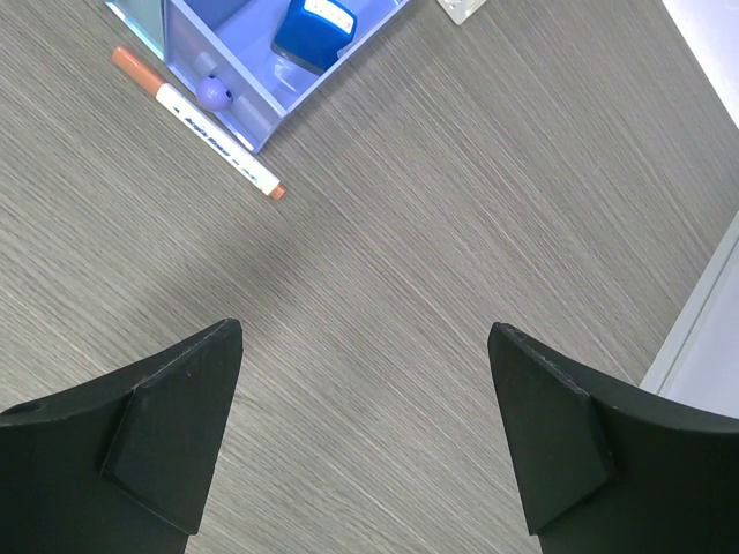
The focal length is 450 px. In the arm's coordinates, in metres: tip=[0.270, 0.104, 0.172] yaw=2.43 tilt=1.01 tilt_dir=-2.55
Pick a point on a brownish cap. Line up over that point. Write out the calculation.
Brownish cap: pixel (134, 68)
Where the gripper would land: (272, 322)
Error right in the picture ≈ -0.086 m
Error up in the picture ≈ 0.146 m
Picture right, in the arm's axes = (cos(yaw), sin(yaw)) = (cos(2.43), sin(2.43)) = (-0.757, 0.653)
Picture up, in the arm's axes = (-sin(yaw), cos(yaw)) = (-0.653, -0.757)
Move = error right * picture right + error up * picture up = -0.086 * (-0.757, 0.653) + 0.146 * (-0.653, -0.757) = (-0.030, -0.167) m
New position = tip + move = (0.270, 0.104) + (-0.030, -0.167) = (0.240, -0.063) m
Distance to move = sqrt((-0.030)^2 + (-0.167)^2) = 0.170 m
Lined up to begin with (within 0.02 m)? 0.170 >= 0.02, so no
